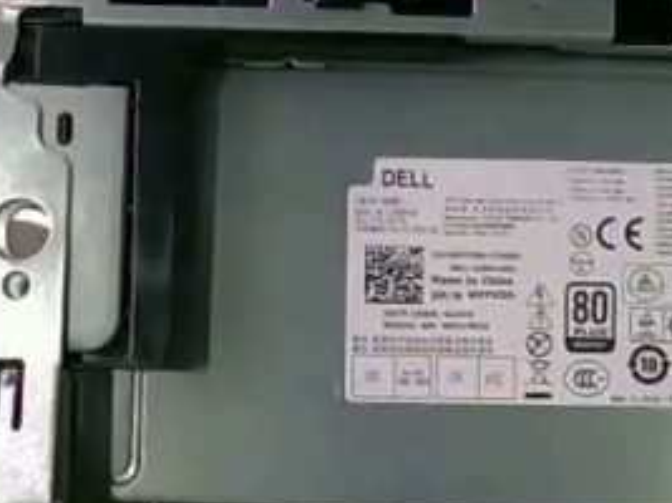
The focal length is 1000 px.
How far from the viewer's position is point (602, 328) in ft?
0.56

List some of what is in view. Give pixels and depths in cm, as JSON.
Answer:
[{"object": "grey power supply box", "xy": [280, 310], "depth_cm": 17.3}]

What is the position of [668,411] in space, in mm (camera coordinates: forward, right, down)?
(167, 58, 28)

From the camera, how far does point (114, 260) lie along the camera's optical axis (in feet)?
0.54

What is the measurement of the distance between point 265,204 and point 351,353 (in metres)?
0.03

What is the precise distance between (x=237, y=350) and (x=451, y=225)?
4.3cm

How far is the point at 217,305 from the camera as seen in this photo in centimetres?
17.4

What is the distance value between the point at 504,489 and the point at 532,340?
0.086ft

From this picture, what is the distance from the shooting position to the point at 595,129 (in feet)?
0.57

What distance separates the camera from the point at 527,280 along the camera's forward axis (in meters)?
0.17

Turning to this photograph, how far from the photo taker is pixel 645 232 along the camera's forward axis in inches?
6.75

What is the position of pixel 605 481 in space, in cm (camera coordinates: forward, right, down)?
(16.7, 4.7, 4.0)

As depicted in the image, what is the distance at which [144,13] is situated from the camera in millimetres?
171

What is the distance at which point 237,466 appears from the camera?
17.1 centimetres

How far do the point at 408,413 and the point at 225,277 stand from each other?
40 millimetres
